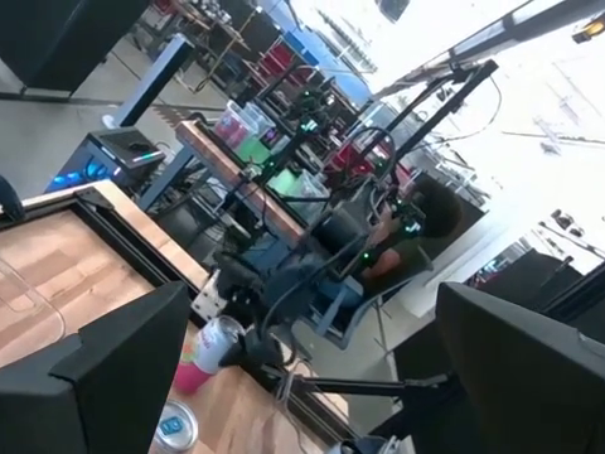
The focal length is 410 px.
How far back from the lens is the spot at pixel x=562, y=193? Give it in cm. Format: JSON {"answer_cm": 457.8}
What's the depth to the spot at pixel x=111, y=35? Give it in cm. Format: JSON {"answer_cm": 282.2}
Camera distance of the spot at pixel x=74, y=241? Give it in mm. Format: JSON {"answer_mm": 665}
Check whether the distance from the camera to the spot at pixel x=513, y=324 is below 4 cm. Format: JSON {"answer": false}
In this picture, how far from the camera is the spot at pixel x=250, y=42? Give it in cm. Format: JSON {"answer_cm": 474.1}
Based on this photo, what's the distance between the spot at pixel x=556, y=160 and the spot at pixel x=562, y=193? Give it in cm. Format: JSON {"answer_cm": 37.1}
